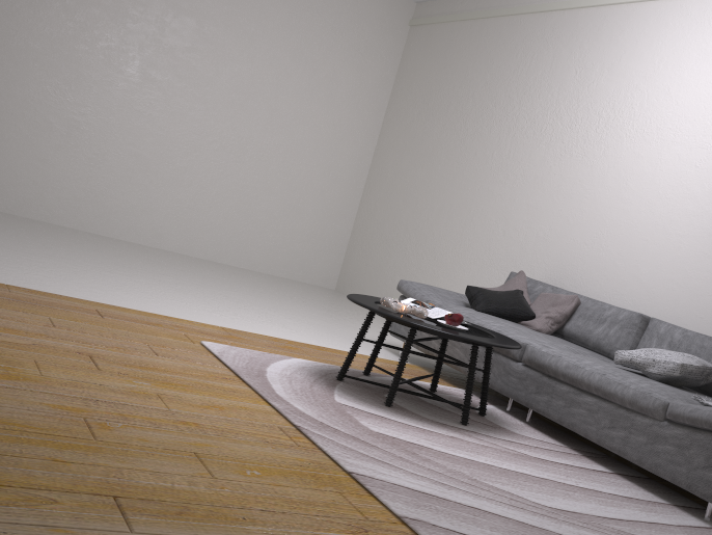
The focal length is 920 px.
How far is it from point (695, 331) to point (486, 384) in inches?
60.8

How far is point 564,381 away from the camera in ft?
15.6

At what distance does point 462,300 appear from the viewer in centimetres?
638

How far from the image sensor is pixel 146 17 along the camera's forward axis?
852cm

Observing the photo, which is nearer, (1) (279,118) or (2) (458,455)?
(2) (458,455)

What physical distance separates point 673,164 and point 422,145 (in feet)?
10.8

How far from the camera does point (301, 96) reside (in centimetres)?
931

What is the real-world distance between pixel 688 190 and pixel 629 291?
2.53 feet

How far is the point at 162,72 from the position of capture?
8.67 m

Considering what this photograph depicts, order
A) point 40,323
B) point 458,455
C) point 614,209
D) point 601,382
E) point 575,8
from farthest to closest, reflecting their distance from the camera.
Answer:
point 575,8
point 614,209
point 601,382
point 40,323
point 458,455

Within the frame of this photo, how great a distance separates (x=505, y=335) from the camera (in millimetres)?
5283

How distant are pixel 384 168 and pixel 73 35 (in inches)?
128

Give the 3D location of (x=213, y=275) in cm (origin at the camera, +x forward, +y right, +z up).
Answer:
(799, -123, -7)

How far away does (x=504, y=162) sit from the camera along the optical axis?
25.0ft

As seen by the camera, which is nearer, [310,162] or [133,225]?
[133,225]

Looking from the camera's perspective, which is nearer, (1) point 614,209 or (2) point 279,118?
(1) point 614,209

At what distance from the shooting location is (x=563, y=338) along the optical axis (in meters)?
6.02

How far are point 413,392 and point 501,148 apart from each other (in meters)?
3.48

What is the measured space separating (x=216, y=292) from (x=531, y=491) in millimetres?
3874

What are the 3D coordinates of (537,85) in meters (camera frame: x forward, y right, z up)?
(7.47, 1.49, 1.50)

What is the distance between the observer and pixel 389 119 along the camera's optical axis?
9619mm

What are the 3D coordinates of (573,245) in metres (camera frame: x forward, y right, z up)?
(6.66, 1.59, 0.16)

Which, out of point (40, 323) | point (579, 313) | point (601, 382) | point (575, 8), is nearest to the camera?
point (40, 323)
